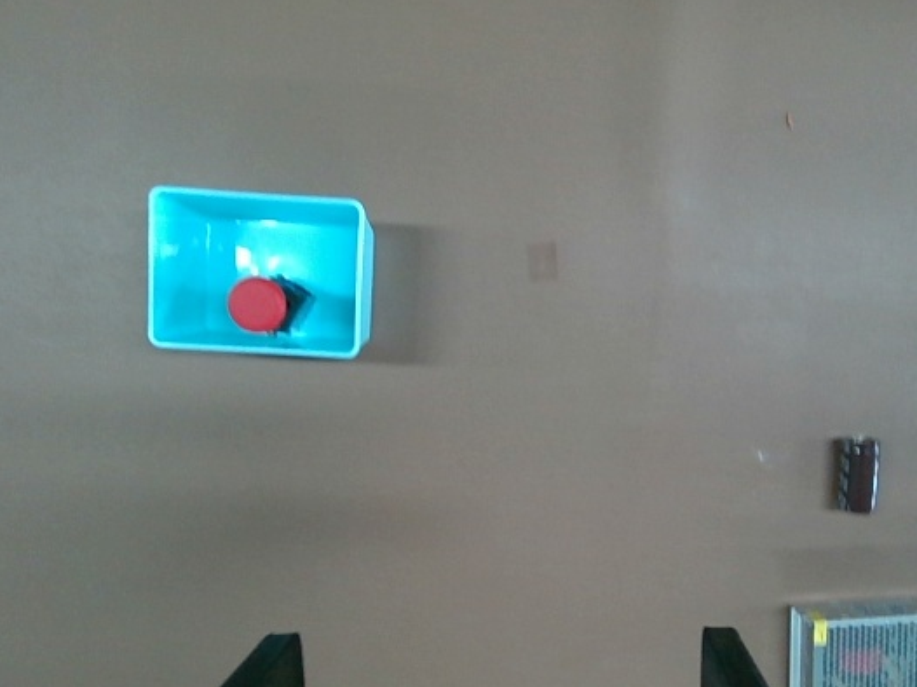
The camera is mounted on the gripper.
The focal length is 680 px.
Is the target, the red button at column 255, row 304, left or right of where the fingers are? Left.
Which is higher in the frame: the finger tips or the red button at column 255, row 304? The red button at column 255, row 304.
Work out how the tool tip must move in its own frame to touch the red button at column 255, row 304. Left: 7.4 in, then up: 3.7 in, then forward: 11.8 in.
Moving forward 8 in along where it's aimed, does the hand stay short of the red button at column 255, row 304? Yes.
